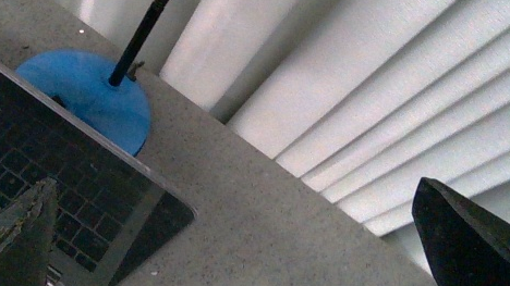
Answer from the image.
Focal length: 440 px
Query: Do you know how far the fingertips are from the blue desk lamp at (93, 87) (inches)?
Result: 13.2 in.
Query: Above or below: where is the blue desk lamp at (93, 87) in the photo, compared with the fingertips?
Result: Above.
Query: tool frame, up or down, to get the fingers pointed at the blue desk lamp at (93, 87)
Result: Down.
